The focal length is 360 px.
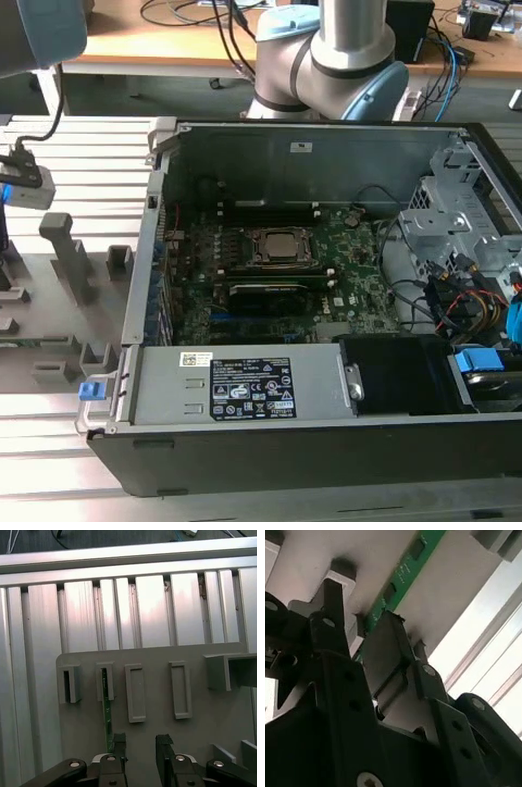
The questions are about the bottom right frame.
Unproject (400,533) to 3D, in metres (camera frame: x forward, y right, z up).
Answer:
(0.200, 0.004, 0.071)

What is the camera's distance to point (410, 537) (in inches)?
7.96

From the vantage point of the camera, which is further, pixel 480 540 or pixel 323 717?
pixel 480 540

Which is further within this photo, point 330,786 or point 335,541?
point 335,541

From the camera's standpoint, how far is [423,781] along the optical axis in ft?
0.278

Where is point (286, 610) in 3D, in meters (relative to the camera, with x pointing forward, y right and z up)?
(0.117, -0.036, 0.016)

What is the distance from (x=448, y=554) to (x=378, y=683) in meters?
0.108

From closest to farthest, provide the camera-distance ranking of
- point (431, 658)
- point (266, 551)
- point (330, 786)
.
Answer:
point (330, 786), point (266, 551), point (431, 658)

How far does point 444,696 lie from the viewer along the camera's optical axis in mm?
122

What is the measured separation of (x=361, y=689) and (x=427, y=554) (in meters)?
0.113

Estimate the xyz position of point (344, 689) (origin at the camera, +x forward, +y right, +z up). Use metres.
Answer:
(0.088, -0.012, -0.008)

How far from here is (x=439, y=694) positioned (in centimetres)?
12.0

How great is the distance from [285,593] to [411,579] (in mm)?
79

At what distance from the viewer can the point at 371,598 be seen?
0.726ft

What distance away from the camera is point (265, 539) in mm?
182

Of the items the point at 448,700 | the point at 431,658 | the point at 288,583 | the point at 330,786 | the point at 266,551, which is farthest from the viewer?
the point at 431,658

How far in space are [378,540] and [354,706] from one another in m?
0.139

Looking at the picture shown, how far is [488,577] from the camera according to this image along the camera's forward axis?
222 millimetres

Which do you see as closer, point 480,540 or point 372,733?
point 372,733

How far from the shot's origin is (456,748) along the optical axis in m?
0.091

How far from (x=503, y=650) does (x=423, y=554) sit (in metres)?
0.108

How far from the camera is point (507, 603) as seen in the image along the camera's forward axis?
0.790 ft
